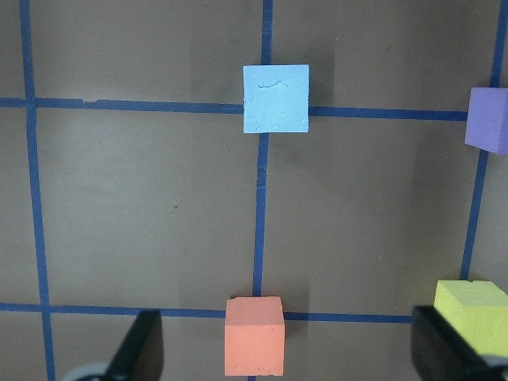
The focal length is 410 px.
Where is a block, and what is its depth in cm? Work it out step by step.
Pixel: (255, 332)
Endpoints: (225, 336), (284, 336)
Size in pixels = 284 - 225 = 59 px
Actual size ≈ 6.1 cm
Distance from the camera = focal length · actual size / size in pixels = 410 · 6.1 / 59 = 42.4 cm
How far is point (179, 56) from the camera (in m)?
0.420
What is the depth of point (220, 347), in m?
0.491
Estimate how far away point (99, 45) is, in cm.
41.7
